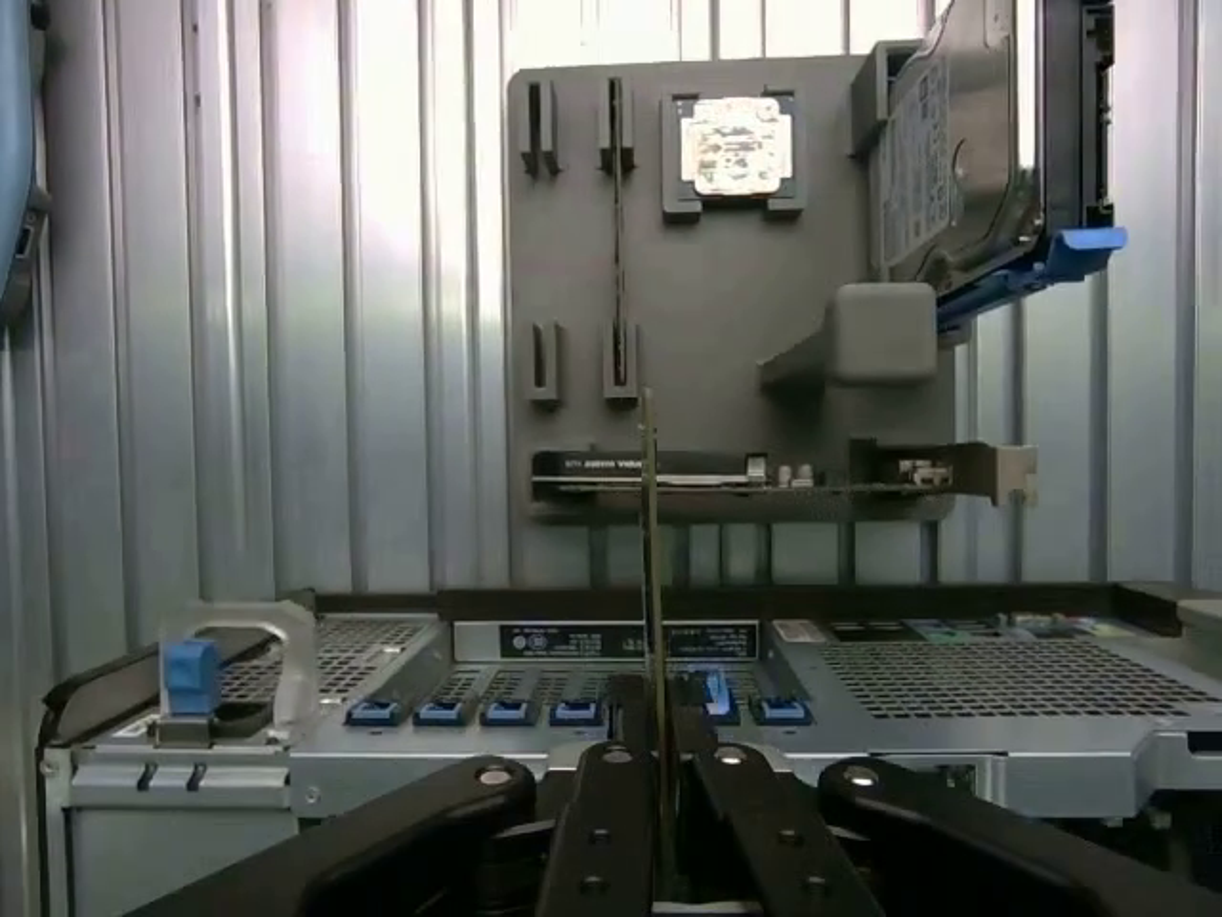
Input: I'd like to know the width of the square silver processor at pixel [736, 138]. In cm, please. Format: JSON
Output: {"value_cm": 4.9}
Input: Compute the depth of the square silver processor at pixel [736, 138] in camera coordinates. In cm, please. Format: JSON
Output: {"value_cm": 33.5}
